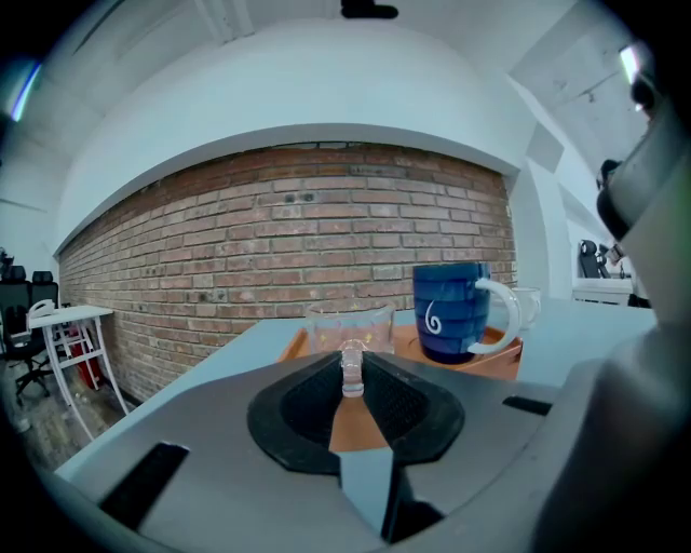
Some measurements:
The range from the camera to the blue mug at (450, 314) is 117 mm.
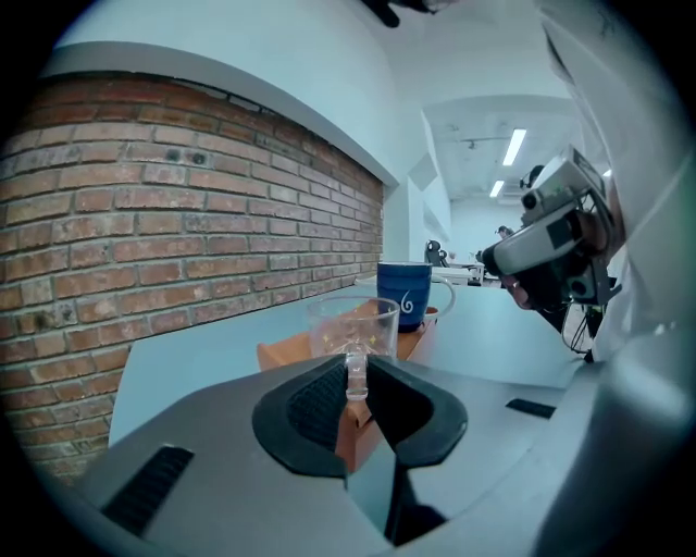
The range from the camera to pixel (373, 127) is 681 mm.
